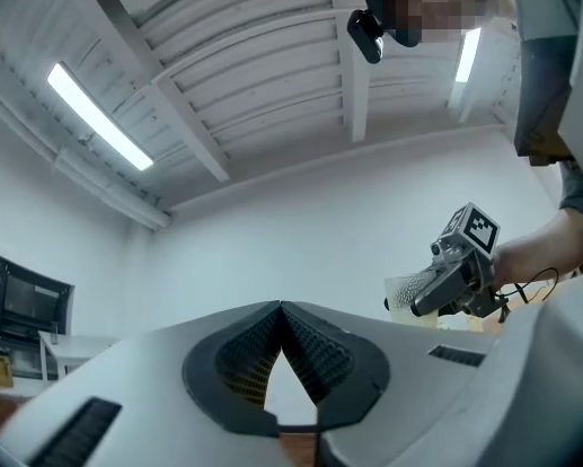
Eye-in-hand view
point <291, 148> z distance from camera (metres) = 1.67
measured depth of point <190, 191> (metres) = 1.86
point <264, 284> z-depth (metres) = 1.45
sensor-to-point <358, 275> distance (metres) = 1.26
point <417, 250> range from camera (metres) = 1.17
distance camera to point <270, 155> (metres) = 1.72
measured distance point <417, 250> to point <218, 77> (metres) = 2.09
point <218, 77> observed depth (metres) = 0.93
